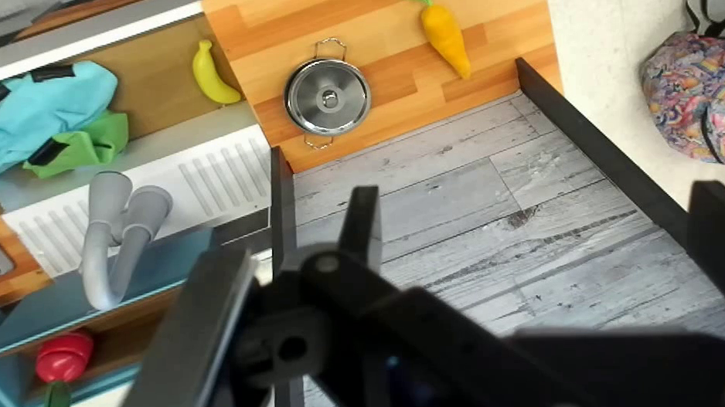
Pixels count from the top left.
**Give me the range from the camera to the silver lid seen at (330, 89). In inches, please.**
26.0

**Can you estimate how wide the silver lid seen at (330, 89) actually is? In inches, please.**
3.9

